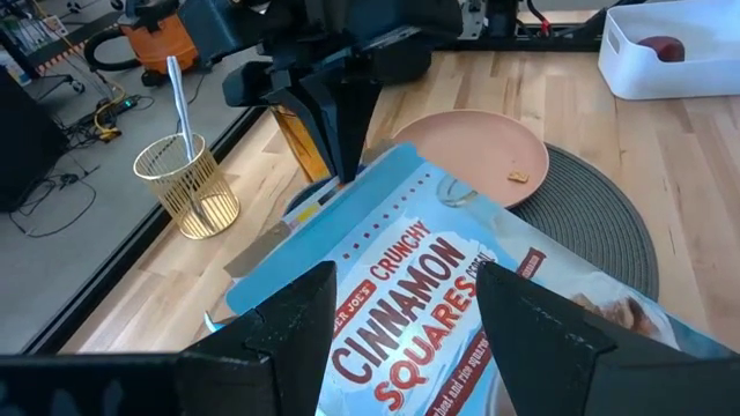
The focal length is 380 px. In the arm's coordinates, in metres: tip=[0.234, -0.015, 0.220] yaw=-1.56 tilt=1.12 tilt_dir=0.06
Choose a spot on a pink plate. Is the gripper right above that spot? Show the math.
Pink plate: at (476, 143)
Going straight down, the gripper lands: below the image
Offset right in the image ≈ 0.106 m
Offset up in the image ≈ 0.357 m
Image right, in the arm's axes = (cos(yaw), sin(yaw)) = (cos(-1.56), sin(-1.56)) = (0.011, -1.000)
Image up, in the arm's axes = (-sin(yaw), cos(yaw)) = (1.000, 0.011)
Move = offset right · image right + offset up · image up = 0.106 · (0.011, -1.000) + 0.357 · (1.000, 0.011) = (0.358, -0.102) m
Target = tip + move = (0.234, -0.015) + (0.358, -0.102) = (0.592, -0.117) m
Length of the move = √(0.358² + (-0.102)²) = 0.372 m
Lined up (within 0.02 m)? 0.372 ≥ 0.02, so no
